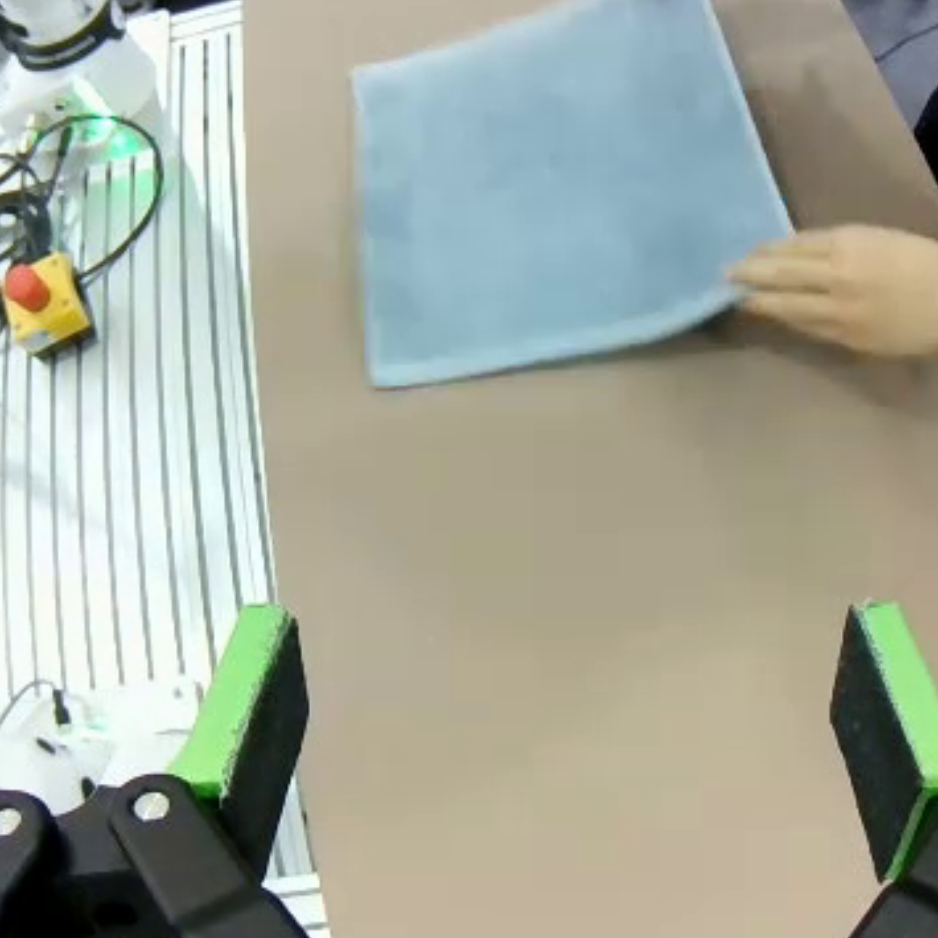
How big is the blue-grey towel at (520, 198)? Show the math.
Actual size ~ 34.4 cm
Opposite edges: (362, 251), (750, 122)
Size in the image = sqrt((750 - 362)**2 + (251 - 122)**2) = 409 px
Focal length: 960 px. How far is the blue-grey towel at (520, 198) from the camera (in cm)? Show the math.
Distance = focal length * actual size / size in the image = 960 * 34.4 / 409 = 80.7 cm
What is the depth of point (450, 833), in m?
0.584
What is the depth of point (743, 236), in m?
0.746
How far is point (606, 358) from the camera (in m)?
0.728
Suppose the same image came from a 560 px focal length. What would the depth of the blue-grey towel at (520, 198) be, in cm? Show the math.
Distance = focal length * actual size / size in the image = 560 * 34.4 / 409 = 47.1 cm
